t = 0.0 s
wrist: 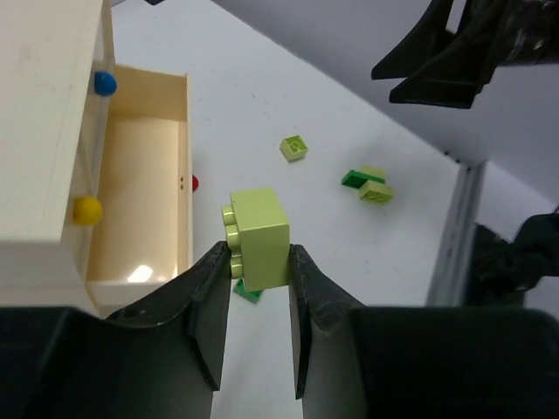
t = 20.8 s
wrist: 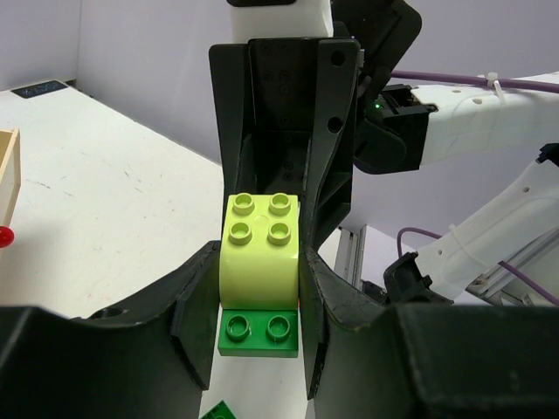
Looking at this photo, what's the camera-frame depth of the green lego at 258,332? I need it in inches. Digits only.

5.2

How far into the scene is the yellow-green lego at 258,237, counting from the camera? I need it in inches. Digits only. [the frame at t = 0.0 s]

5.2

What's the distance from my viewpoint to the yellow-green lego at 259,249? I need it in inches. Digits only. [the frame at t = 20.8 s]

5.4

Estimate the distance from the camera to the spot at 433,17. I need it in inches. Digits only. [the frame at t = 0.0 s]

14.4

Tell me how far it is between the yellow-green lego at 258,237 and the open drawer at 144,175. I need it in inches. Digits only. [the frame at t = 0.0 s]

10.8

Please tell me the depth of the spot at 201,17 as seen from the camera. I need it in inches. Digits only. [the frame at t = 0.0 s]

25.7

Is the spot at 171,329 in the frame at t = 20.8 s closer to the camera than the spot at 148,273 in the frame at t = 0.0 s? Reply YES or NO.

YES.

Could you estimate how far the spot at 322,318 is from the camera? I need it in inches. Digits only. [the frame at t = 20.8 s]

3.0

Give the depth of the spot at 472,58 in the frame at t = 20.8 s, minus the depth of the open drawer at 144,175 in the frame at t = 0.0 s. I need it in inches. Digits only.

7.3

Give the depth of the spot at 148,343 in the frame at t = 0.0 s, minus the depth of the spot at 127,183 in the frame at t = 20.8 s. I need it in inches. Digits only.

-21.0

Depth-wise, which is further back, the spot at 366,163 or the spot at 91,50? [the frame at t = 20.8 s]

spot at 91,50

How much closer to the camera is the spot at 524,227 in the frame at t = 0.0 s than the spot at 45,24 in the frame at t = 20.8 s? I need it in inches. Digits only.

6.2

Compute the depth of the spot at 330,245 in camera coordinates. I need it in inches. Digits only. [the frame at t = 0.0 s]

19.9

